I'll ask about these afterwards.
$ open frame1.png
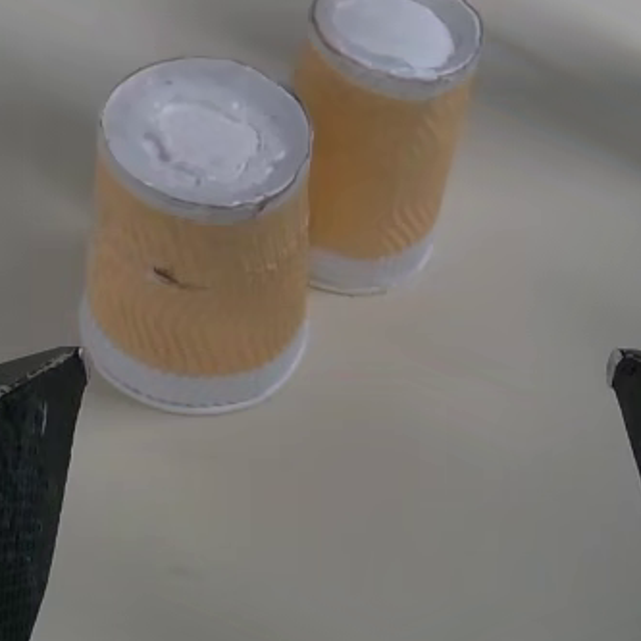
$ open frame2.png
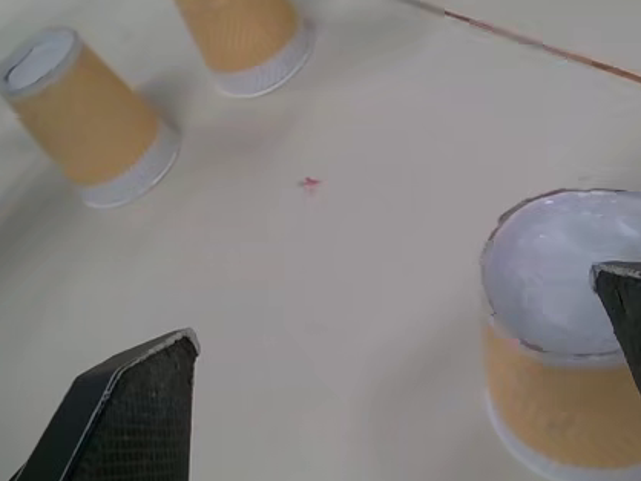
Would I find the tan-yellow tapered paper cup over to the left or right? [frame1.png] left
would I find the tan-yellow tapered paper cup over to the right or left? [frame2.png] left
